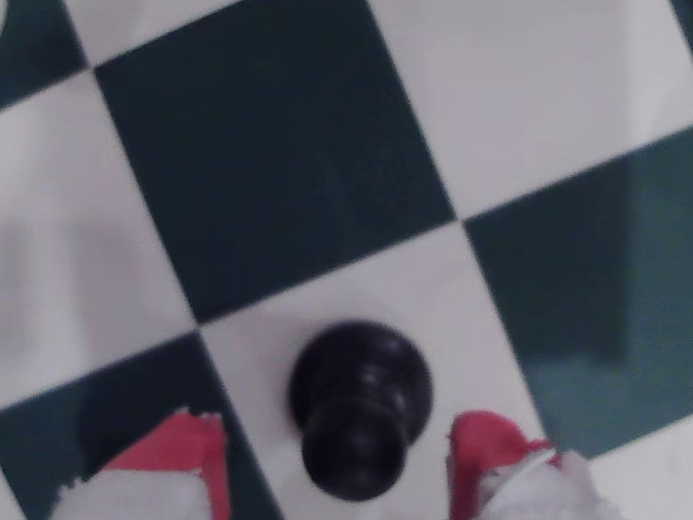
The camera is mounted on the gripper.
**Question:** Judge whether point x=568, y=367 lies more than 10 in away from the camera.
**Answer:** no

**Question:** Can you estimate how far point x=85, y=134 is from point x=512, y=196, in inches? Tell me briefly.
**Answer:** Going straight from point x=512, y=196 to point x=85, y=134 covers 2.2 in.

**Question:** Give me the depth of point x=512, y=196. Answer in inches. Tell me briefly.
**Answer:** The range from the camera to point x=512, y=196 is 5.1 in.

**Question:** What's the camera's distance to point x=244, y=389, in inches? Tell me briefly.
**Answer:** Point x=244, y=389 sits 5.3 in from the camera.

